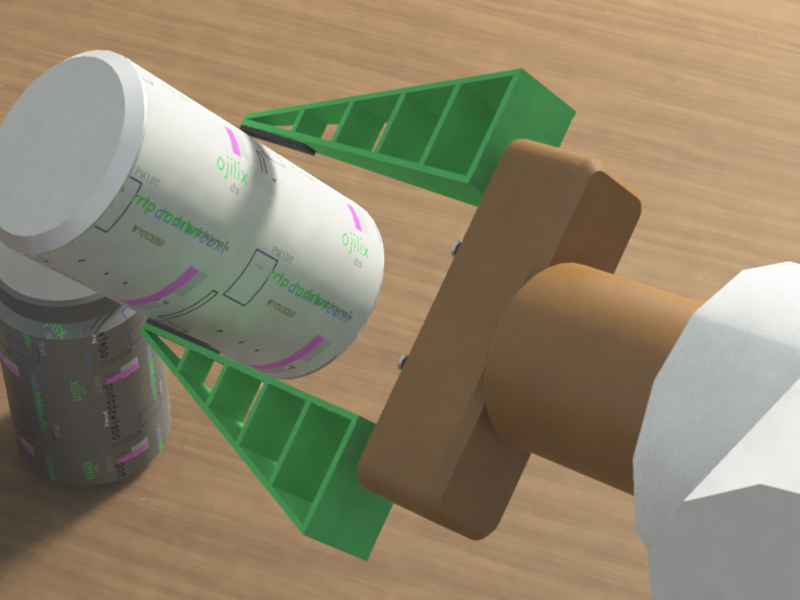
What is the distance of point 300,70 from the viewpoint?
1156 millimetres

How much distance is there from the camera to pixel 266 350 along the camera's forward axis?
0.612 meters

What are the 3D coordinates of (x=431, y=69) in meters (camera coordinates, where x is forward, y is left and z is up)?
(1.159, -0.019, 0.141)

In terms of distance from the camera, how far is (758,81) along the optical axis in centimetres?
115.6

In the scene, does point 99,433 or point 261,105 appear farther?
point 261,105

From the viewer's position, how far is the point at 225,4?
119.9cm

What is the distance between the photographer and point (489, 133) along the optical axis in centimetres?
52.0

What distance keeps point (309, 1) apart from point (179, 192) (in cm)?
66.7

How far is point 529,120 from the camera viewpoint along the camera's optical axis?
1.736 feet

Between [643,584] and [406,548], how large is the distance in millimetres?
114

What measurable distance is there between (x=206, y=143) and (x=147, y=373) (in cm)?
34.6

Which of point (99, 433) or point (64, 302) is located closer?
point (64, 302)

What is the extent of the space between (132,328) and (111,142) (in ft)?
1.083

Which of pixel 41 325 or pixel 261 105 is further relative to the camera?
pixel 261 105

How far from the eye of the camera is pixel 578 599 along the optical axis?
35.13 inches

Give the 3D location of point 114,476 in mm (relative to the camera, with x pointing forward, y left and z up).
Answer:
(926, 139, -86)

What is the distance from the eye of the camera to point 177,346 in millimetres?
998
